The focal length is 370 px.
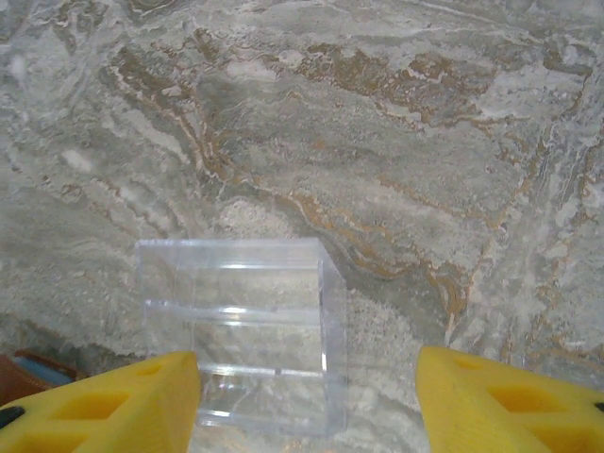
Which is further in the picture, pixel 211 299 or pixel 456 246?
pixel 211 299

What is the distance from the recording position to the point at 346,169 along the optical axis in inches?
9.29

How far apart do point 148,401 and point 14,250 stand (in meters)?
0.315

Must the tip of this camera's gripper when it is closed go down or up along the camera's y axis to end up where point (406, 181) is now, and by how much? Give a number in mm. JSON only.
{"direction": "up", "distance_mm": 63}

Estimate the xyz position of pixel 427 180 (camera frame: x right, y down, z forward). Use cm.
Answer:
(7.5, -2.8, 22.3)

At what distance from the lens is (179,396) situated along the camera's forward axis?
82 millimetres

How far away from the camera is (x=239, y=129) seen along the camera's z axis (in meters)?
0.257

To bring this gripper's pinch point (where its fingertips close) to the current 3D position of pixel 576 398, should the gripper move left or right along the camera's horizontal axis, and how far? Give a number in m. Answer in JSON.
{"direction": "right", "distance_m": 0.047}

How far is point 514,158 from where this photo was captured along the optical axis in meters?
0.211

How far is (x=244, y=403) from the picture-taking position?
24.1 cm

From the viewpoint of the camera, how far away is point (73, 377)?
0.888ft

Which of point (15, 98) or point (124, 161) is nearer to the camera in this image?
point (124, 161)

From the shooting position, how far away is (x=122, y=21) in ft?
0.957

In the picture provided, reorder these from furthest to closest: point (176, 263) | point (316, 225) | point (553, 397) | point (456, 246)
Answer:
1. point (176, 263)
2. point (316, 225)
3. point (456, 246)
4. point (553, 397)

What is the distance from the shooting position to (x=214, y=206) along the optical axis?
258mm

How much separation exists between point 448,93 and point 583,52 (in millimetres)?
74

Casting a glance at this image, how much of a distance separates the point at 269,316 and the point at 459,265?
122mm

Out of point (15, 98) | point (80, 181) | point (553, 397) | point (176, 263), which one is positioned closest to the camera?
point (553, 397)

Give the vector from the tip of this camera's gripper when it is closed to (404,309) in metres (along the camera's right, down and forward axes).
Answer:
(0.059, 0.014, 0.127)

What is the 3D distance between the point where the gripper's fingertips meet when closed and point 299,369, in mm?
151

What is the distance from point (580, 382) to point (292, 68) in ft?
0.830

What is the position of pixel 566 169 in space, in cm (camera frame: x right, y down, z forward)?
(14.7, -3.2, 20.4)

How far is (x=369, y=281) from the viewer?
0.744ft

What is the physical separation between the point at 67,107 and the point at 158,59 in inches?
3.52

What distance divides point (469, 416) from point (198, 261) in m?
0.218

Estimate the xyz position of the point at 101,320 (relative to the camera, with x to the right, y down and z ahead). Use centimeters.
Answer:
(-15.1, 7.0, 27.5)
